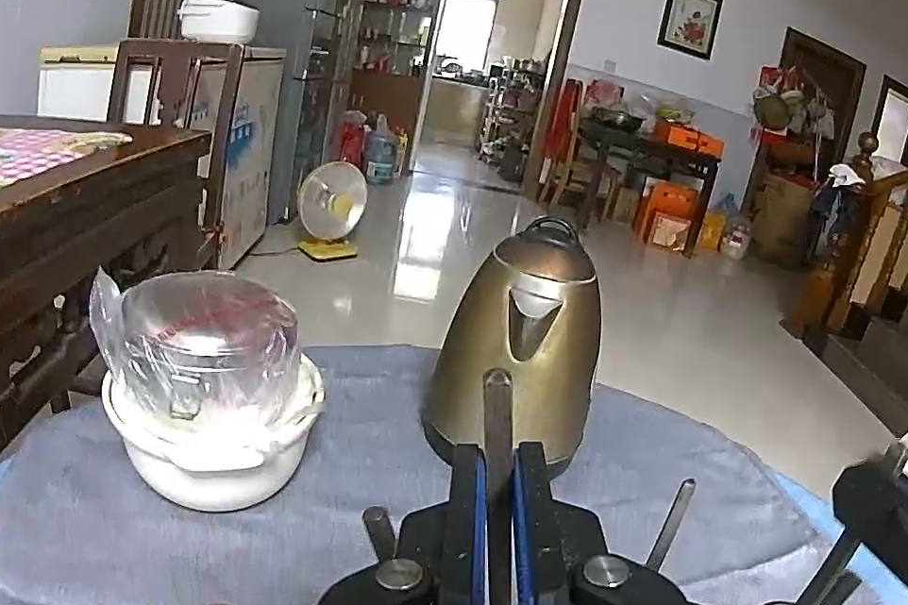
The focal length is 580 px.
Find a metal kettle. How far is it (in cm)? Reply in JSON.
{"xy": [529, 312], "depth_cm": 47.3}
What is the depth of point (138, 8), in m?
1.891
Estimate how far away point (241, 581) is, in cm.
35.7
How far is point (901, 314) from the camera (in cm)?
281.1
